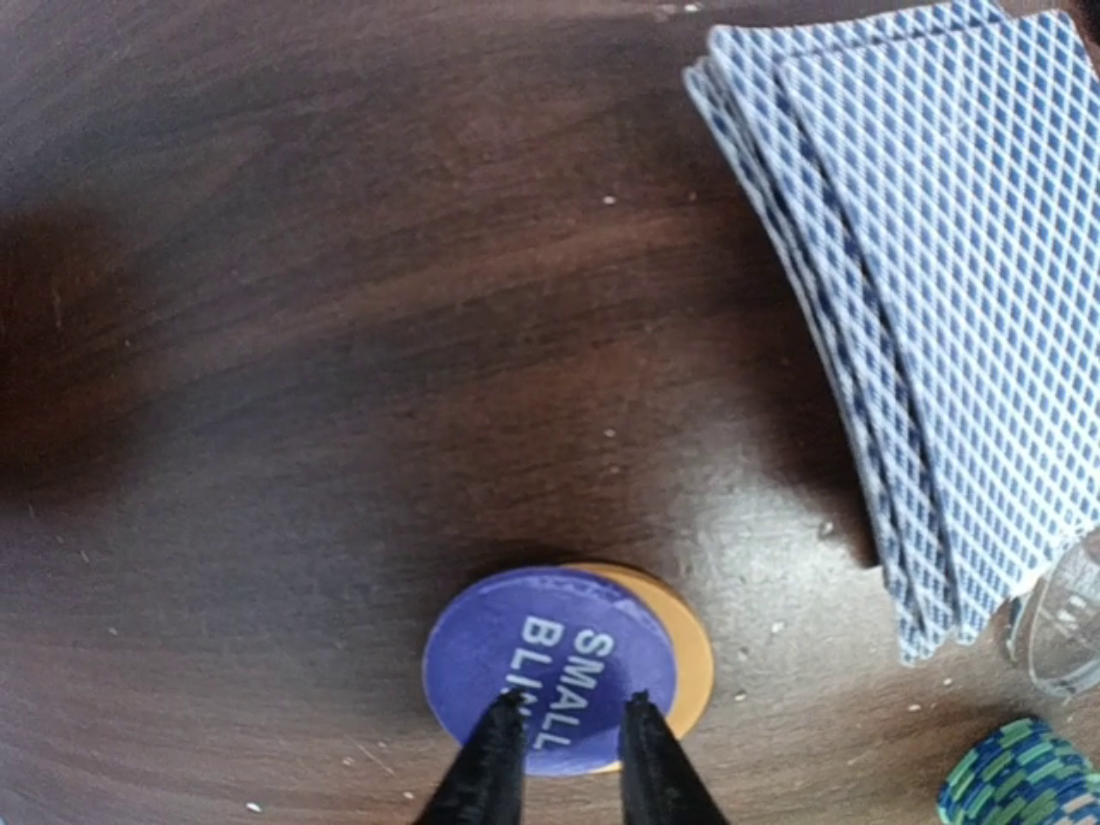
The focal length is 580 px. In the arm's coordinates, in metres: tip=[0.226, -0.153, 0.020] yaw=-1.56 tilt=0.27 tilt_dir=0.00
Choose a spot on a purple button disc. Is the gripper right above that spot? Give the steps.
Purple button disc: at (559, 635)
Going straight down, the gripper lands at: (571, 710)
Offset right in the image ≈ -0.002 m
Offset up in the image ≈ 0.016 m
Image right, in the arm's axes = (cos(yaw), sin(yaw)) = (cos(-1.56), sin(-1.56)) = (0.011, -1.000)
Image up, in the arm's axes = (-sin(yaw), cos(yaw)) = (1.000, 0.011)
Move = offset right × image right + offset up × image up = -0.002 × (0.011, -1.000) + 0.016 × (1.000, 0.011) = (0.016, 0.002) m
New position = tip + move = (0.226, -0.153) + (0.016, 0.002) = (0.242, -0.151) m
Length of the move = √(0.016² + 0.002²) = 0.016 m
Lined up (within 0.02 m)? 0.016 < 0.02, so yes
